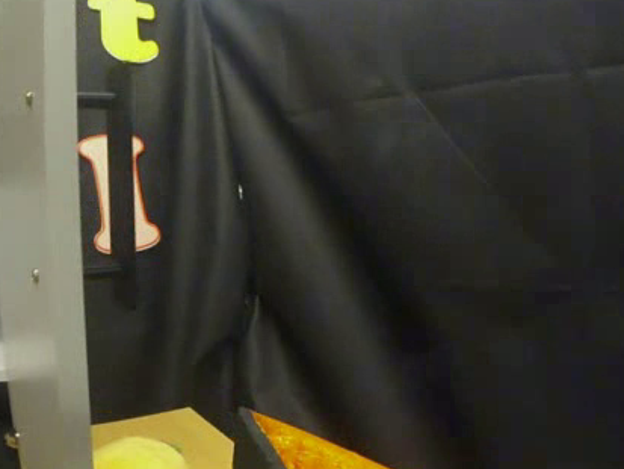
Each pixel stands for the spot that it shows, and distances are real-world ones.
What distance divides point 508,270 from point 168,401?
0.858 meters

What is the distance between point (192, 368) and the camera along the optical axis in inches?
44.97

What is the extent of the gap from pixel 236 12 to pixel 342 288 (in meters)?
0.866

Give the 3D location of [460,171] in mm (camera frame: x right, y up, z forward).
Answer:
(268, 116, 813)

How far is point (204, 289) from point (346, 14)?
80.5cm

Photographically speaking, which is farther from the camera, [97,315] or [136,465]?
[97,315]

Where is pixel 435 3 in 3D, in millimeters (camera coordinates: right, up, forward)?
(272, 457, 785)

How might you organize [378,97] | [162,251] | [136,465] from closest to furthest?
[136,465]
[378,97]
[162,251]

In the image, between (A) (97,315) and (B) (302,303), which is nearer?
(A) (97,315)

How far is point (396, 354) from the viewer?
0.953 meters

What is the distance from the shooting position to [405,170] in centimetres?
89.2

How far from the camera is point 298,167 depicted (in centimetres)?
111.6

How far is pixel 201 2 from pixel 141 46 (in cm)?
33.1

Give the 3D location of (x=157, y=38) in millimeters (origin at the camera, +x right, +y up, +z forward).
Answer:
(-385, 614, 1169)

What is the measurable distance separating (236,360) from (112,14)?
43.24 inches

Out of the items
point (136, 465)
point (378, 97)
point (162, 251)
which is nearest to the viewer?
point (136, 465)

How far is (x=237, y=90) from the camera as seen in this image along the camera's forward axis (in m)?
1.223

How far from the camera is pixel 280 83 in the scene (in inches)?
43.55

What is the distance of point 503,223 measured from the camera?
0.766m

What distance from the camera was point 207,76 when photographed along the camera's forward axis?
1.252 m

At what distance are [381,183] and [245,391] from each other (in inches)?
26.59

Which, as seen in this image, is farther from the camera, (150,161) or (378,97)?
(150,161)

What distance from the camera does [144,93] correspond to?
1.101m
